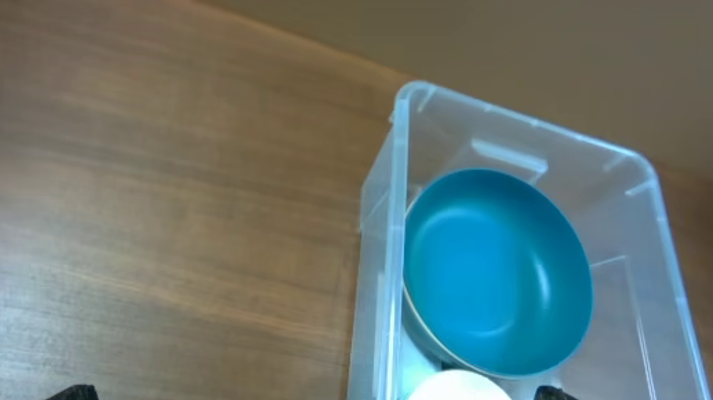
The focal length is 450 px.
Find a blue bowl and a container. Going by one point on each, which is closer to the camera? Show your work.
Blue bowl: at (498, 277), depth ≈ 46.8 cm
Container: at (633, 373), depth ≈ 40.0 cm
Compare the depths: 40.0 < 46.8
Answer: container
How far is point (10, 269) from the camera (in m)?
0.371
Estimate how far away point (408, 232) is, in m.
0.424
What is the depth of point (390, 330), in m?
0.298
